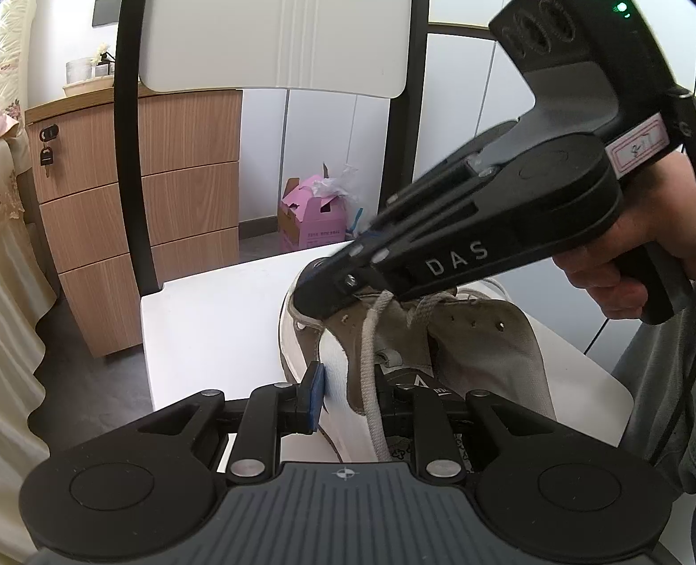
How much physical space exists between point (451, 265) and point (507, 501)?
6.9 cm

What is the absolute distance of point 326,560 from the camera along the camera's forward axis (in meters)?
0.035

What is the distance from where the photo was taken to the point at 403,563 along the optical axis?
35 mm

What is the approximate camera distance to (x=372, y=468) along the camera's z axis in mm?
58

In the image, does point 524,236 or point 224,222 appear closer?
point 524,236

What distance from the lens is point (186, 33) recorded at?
8.01 inches

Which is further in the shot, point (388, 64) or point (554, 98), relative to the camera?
point (388, 64)

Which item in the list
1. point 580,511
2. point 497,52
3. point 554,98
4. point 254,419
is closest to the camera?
point 580,511

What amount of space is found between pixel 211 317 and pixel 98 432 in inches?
21.01

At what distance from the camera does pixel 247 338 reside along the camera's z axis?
0.846ft

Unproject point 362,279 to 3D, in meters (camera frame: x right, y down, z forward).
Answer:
(0.006, -0.001, 0.141)

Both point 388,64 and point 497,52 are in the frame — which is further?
point 497,52

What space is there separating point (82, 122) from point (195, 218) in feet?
0.998

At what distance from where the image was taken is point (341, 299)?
15.9 centimetres

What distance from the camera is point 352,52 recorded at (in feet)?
0.984

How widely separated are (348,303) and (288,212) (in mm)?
751

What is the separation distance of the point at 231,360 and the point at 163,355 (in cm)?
5.6

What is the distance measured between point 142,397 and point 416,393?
2.343ft

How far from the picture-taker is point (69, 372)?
0.580m

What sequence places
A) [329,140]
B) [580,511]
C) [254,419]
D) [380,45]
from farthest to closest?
[329,140] → [380,45] → [254,419] → [580,511]

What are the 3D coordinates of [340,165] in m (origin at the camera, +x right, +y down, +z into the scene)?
(-0.020, -0.320, 0.877)

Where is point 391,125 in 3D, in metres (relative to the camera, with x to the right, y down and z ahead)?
(0.056, -0.204, 0.397)

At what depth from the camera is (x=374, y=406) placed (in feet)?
0.318
